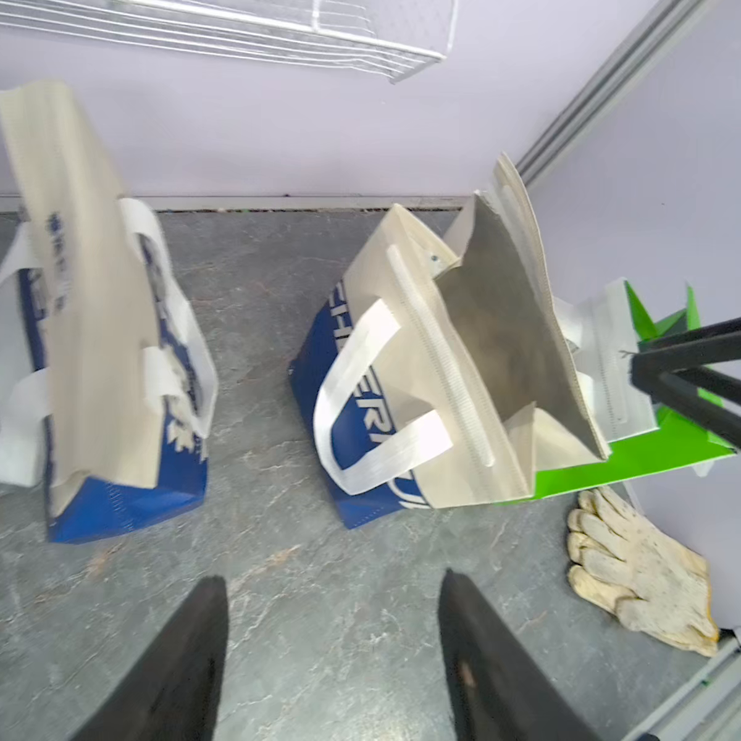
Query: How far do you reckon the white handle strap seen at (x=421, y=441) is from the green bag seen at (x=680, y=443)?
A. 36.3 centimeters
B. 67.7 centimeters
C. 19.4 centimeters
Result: C
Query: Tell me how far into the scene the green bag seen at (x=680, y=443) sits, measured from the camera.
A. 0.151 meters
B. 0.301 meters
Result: B
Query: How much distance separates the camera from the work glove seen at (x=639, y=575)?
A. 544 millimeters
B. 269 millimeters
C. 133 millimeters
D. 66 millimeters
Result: A
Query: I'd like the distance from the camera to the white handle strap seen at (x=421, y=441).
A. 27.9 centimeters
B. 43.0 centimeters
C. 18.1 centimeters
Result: A
